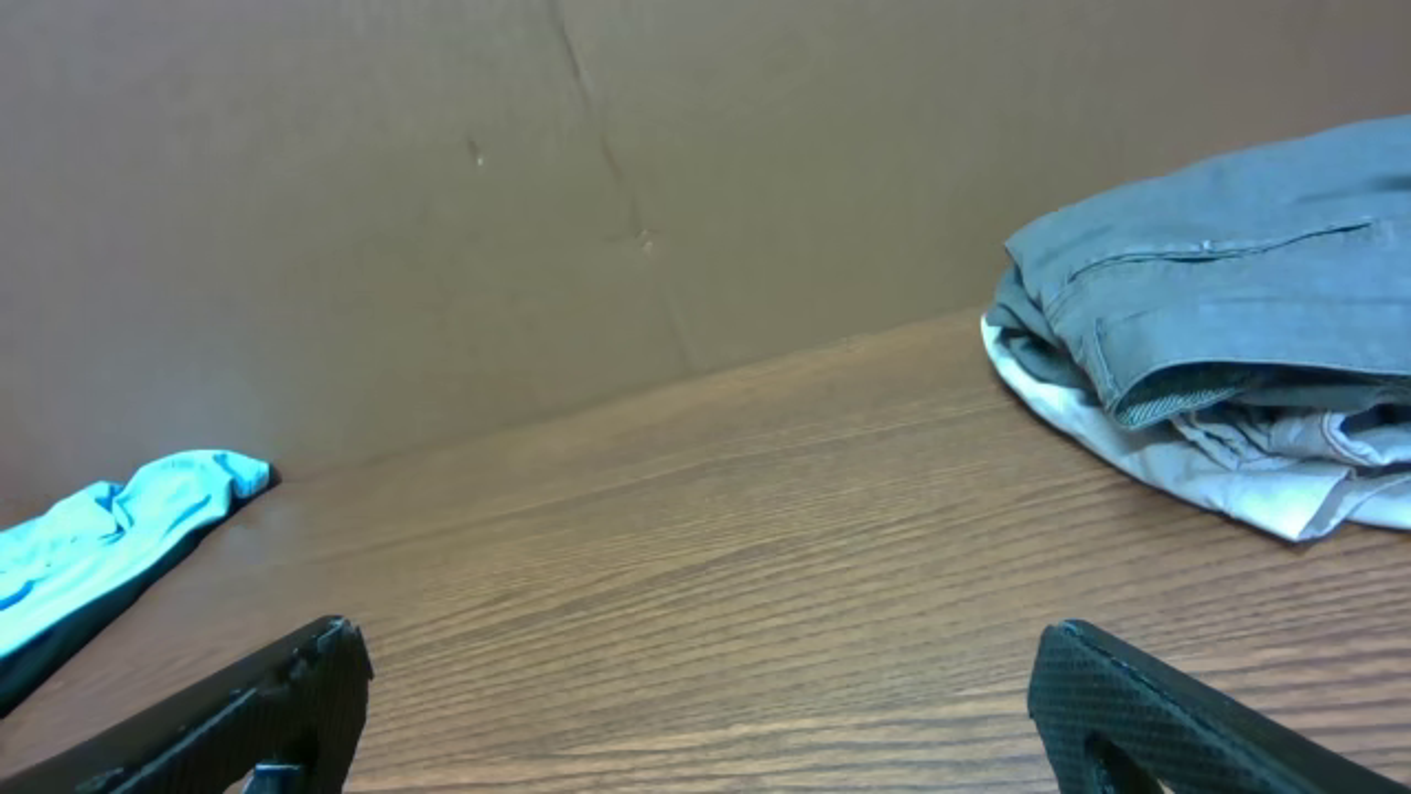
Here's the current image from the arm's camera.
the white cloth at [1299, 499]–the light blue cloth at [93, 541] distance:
0.896m
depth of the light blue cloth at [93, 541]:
0.658m
